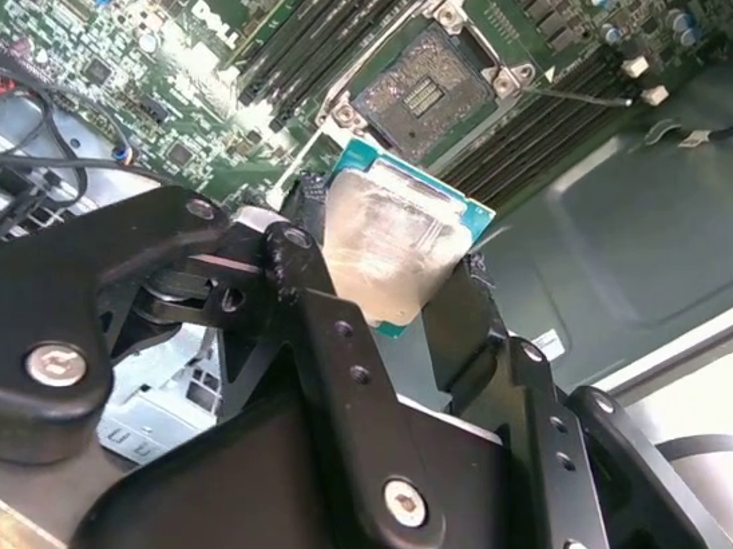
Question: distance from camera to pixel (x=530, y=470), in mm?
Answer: 81 mm, roughly.

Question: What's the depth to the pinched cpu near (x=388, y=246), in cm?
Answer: It's 14.5 cm away.

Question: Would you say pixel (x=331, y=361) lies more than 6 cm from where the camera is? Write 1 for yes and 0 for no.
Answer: 1

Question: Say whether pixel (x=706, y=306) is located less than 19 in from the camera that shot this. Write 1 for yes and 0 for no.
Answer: 1

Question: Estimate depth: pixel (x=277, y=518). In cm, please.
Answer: The depth is 6.1 cm.

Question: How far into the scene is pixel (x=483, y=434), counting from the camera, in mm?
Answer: Depth: 93 mm.

